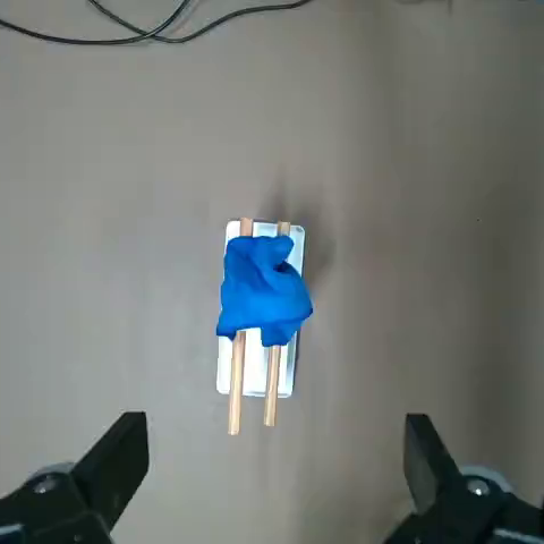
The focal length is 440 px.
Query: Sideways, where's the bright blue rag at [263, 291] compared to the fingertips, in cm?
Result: 3.3 centimeters to the left.
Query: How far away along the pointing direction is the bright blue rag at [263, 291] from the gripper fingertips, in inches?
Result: 10.4 inches.
